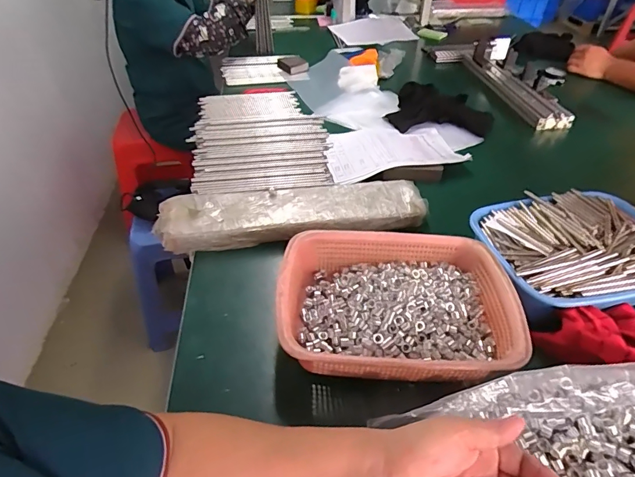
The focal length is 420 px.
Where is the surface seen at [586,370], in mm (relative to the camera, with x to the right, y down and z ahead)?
(267, 131, 413)

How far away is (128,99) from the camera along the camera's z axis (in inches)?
51.09

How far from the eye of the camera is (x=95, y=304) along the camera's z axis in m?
1.453

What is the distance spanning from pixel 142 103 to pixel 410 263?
1.068m

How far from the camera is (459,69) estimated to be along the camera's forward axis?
4.303 ft

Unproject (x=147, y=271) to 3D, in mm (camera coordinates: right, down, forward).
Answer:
(-592, 117, 1452)

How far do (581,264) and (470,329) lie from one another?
176 mm

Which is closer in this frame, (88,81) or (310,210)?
(310,210)

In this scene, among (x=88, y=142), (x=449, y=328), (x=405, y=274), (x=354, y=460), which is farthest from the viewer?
(x=88, y=142)

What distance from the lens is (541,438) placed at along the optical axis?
0.380 metres

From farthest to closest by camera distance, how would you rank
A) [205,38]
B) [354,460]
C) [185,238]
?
[205,38] → [185,238] → [354,460]

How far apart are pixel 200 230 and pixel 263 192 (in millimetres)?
135

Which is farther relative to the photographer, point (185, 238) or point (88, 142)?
point (88, 142)

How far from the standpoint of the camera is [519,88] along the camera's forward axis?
1.113 m

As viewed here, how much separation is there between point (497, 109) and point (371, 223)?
817mm

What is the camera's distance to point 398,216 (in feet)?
2.300

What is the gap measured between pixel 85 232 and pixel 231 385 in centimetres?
161.3

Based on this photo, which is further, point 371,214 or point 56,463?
point 371,214

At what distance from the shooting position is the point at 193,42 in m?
1.100

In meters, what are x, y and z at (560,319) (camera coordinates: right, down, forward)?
(0.303, 0.101, 0.519)

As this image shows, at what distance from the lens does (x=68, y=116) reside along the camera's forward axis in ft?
5.211

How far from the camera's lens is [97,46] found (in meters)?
1.336

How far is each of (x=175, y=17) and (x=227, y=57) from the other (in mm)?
199
